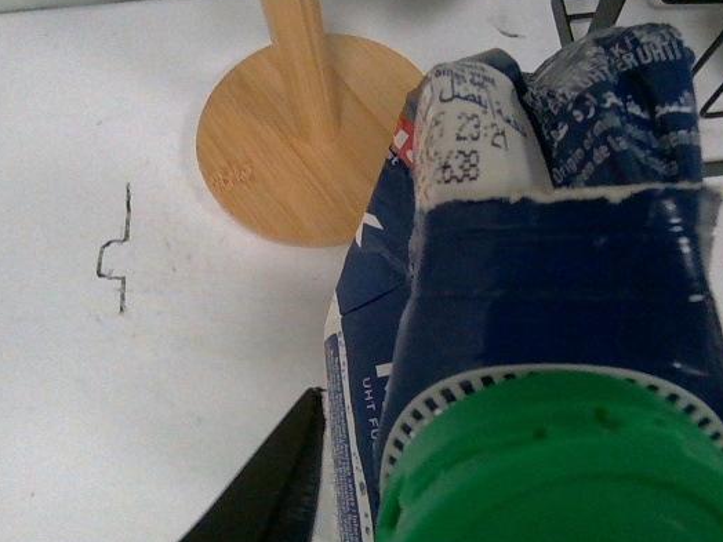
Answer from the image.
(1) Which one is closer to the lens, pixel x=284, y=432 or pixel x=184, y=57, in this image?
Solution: It's pixel x=284, y=432.
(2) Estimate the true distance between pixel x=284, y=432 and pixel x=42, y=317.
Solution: I'd say 0.232 m.
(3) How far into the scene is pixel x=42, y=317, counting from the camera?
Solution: Approximately 0.266 m.
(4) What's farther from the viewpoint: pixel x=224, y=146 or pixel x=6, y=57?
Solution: Pixel x=6, y=57 lies farther out.
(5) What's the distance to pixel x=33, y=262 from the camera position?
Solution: That's 0.278 m.
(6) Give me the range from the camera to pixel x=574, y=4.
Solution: About 0.308 m from the camera.
